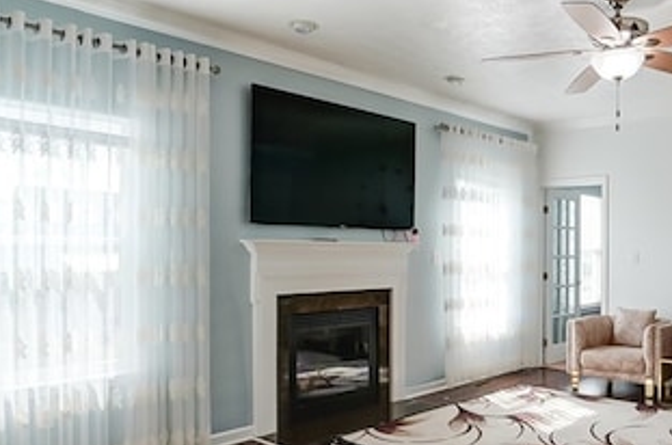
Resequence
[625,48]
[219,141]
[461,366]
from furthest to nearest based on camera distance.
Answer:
1. [461,366]
2. [219,141]
3. [625,48]

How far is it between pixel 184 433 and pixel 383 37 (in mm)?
2804

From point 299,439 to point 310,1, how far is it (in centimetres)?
282

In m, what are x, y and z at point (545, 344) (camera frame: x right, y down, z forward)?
(2.34, 1.36, 6.76)

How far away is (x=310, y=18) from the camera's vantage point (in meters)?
4.04

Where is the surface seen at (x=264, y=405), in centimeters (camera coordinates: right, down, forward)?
(-45, 126, 450)

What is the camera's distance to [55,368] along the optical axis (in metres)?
3.67

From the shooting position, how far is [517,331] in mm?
6535

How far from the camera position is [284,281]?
4.60m

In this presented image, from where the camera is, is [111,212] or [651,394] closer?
[111,212]

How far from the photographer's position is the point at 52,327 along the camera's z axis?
367cm

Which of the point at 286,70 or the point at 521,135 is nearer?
the point at 286,70

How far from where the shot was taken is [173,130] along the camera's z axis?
4136 mm

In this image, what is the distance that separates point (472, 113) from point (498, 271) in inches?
62.7

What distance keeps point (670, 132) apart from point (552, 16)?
3.00 meters

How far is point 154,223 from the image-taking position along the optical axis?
4.01m

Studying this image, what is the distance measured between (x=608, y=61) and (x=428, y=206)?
2737 millimetres

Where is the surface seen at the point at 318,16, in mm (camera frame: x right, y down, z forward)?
(-71, -1243, 3989)

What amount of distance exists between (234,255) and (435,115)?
2.44 metres

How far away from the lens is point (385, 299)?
529 centimetres

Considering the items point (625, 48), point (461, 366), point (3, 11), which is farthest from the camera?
point (461, 366)

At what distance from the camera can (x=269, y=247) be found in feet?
14.7

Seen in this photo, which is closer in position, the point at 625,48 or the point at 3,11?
the point at 625,48
